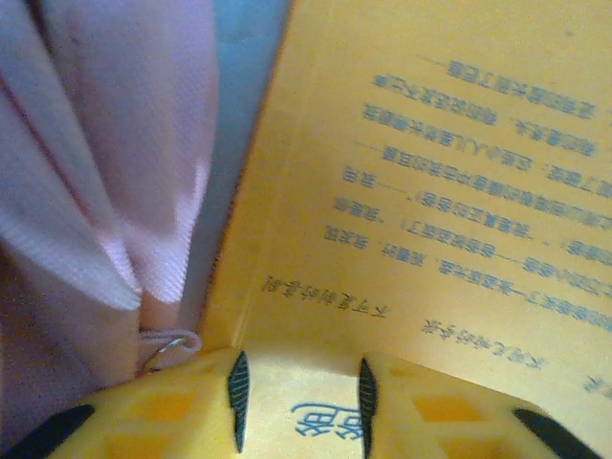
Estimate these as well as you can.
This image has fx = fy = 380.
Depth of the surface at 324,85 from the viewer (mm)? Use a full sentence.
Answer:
From the viewpoint of this photo, the surface at 324,85 is 87 millimeters away.
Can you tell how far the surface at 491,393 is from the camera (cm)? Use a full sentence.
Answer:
The z-distance from the camera to the surface at 491,393 is 7.0 centimeters.
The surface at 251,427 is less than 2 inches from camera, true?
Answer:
no
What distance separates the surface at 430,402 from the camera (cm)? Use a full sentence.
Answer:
From the lens, the surface at 430,402 is about 7.0 centimeters away.
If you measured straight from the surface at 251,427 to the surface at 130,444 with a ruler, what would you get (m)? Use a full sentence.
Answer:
The distance of the surface at 251,427 from the surface at 130,444 is about 0.045 meters.
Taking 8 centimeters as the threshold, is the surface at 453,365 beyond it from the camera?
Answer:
yes
